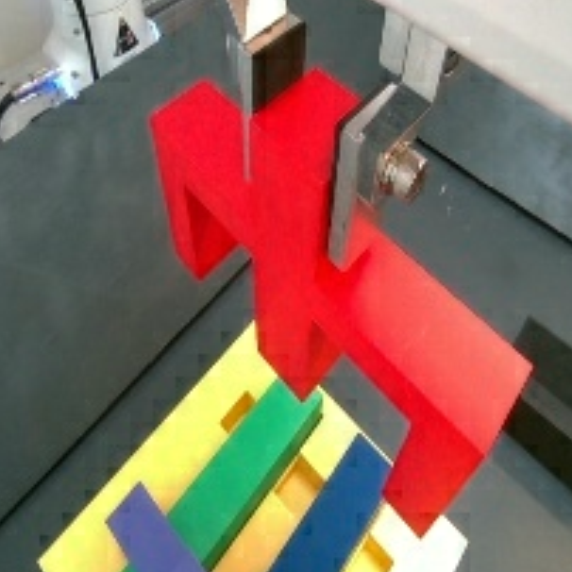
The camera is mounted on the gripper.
The surface at (205,465) and the surface at (429,247) are 0.342 metres apart.
Relative to the camera, the surface at (349,429) sits at a depth of 0.377 metres.
The actual distance between the surface at (210,264) and the surface at (106,389) is close to 0.258 metres.
Looking through the camera, the surface at (210,264) is about 0.233 metres away.
The range from the camera to the surface at (205,465) is 0.360 metres.
As far as I can tell, the surface at (533,553) is 0.382 metres from the camera.
The direct distance between the surface at (533,553) and the surface at (349,429) works out to 0.180 metres.
Of the surface at (443,193) and the surface at (106,389), the one in front from the camera's view is the surface at (106,389).
